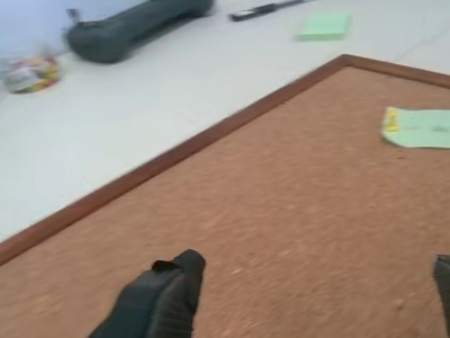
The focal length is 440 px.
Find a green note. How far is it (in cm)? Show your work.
Pixel: (322, 26)
Endpoints: (303, 26), (348, 26)
Apparent size = 348 - 303 = 45 px
Actual size: about 5.3 cm
Distance = focal length * actual size / apparent size = 440 * 5.3 / 45 = 51.8 cm
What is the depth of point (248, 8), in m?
0.638
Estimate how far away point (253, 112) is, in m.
0.341
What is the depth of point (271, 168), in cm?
28.1
